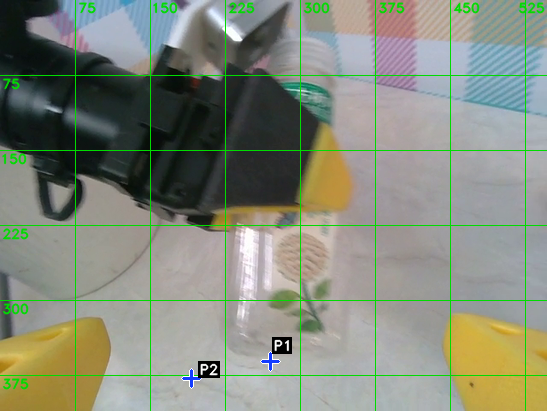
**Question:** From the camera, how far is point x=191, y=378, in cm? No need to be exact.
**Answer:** 34 cm

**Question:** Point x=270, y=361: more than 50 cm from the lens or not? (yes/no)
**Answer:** No

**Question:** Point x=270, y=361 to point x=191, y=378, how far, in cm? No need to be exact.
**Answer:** 8 cm

